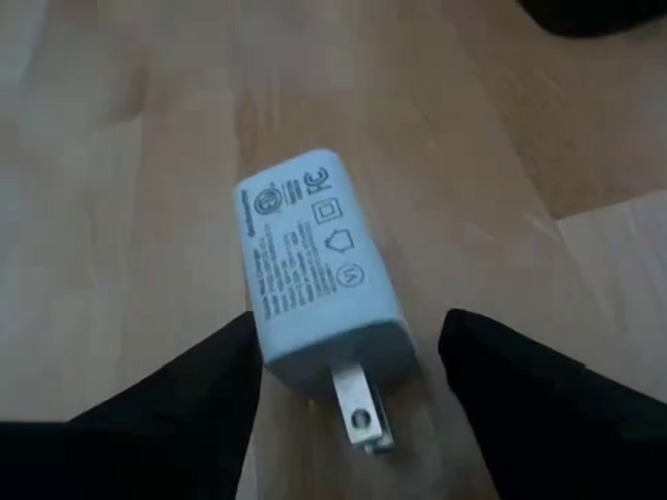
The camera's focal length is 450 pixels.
Checking: how far is the surface at (185, 42) from the surface at (596, 404)? Report lengths in millimeters.

223 millimetres

Which is closest to the camera between the surface at (648, 267) and the surface at (596, 404)?

The surface at (596, 404)

Compare the depth of the surface at (138, 178) and the surface at (200, 329). Which is farther?

The surface at (138, 178)

What is the depth value of the surface at (185, 42)? Report lengths in millimeters.

215 millimetres

how much farther is the surface at (220, 46) compared to the surface at (363, 49)
Report lengths in millimeters.

33 millimetres

How far is the surface at (138, 178) to the surface at (648, 267)? Report lengths in millimeters.

161 millimetres

